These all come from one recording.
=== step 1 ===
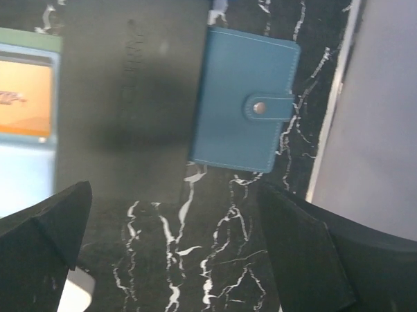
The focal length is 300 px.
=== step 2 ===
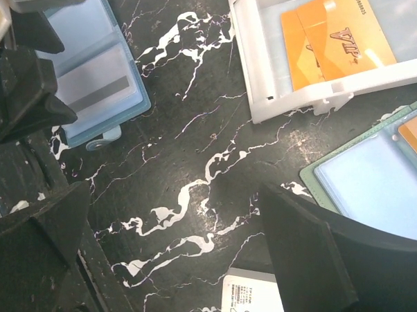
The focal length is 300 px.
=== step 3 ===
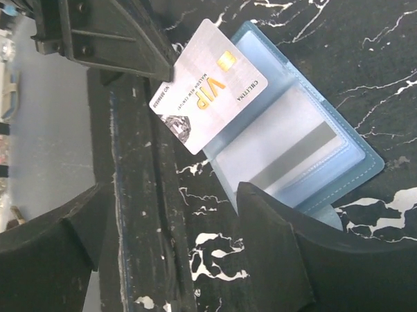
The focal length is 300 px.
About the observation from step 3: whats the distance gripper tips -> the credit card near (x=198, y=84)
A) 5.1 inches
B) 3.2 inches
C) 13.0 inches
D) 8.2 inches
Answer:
B
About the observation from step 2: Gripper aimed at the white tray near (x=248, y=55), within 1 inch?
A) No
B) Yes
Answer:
A
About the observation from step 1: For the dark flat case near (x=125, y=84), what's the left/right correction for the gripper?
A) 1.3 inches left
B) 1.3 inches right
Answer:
A
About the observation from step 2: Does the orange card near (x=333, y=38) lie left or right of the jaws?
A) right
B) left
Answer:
A
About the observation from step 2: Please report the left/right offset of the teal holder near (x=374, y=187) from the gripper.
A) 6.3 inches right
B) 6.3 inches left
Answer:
A
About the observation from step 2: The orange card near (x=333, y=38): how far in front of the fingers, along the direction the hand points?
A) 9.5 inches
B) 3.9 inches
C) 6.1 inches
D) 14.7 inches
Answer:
C
